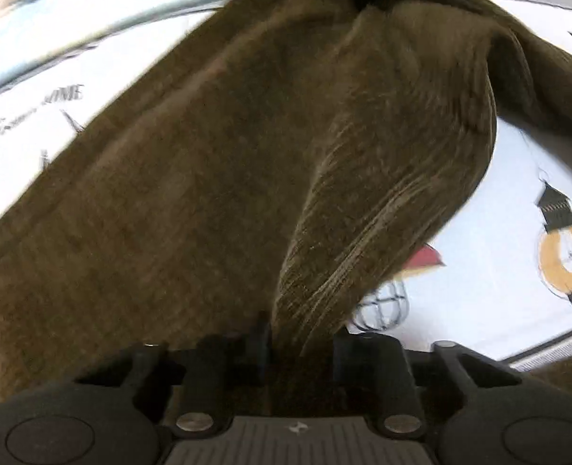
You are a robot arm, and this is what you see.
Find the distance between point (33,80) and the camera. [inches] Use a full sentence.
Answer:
Relative to the camera, point (33,80) sits at a depth of 10.6 inches.
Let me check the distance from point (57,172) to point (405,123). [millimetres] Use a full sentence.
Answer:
In the real scene, point (57,172) and point (405,123) are separated by 218 millimetres, point to point.
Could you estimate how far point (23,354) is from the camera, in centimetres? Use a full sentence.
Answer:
Point (23,354) appears at a camera distance of 15.4 centimetres.
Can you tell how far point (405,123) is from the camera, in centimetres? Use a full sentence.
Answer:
Relative to the camera, point (405,123) sits at a depth of 15.1 centimetres.
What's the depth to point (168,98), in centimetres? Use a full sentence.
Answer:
The camera sees point (168,98) at a depth of 21.1 centimetres.
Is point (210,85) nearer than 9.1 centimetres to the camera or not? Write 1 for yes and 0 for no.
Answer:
0
